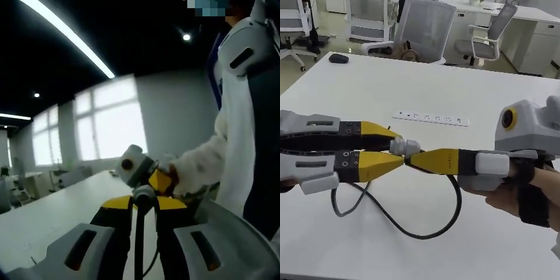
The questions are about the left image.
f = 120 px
please estimate depth for the gland @ (x=144, y=193)
Tell me briefly. -> 10cm from the camera.
In terms of distance to the camera, which is greater: point (x=39, y=176) or point (x=196, y=185)? Tell me briefly. -> Point (x=39, y=176), by depth.
What distance separates point (x=165, y=144) from the camera? Tell me briefly. -> 235cm from the camera.
